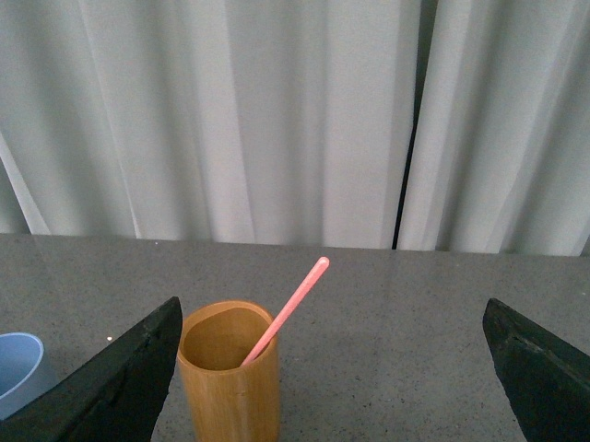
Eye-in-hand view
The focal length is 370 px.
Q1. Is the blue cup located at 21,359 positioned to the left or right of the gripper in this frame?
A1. left

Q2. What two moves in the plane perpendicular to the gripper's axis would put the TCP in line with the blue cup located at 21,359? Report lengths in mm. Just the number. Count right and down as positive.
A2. -261, 204

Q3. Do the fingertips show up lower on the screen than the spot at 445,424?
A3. no

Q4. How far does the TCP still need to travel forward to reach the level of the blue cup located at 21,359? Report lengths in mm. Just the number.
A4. 151

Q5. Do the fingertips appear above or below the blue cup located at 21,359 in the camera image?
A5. above

